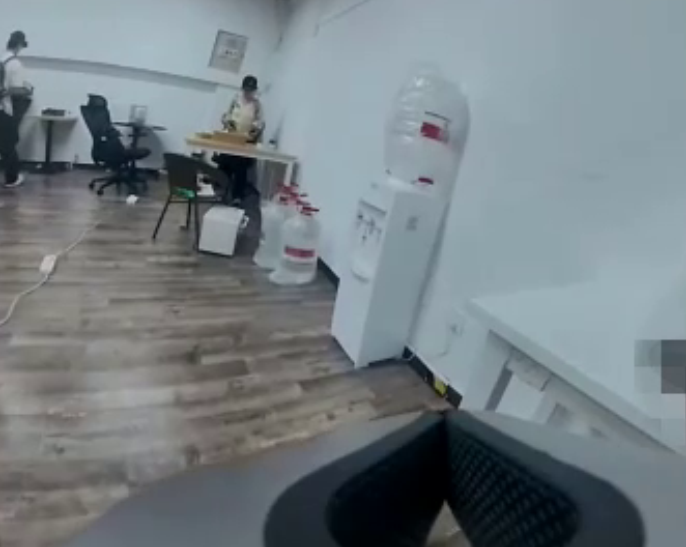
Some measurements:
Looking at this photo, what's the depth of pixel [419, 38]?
56.5 inches.
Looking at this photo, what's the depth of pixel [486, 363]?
18.0 inches.
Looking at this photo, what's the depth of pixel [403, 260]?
51.4 inches.
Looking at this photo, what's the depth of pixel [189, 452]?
36.7 inches.
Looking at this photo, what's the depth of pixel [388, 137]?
48.9 inches.
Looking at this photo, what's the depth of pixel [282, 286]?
82.3 inches.
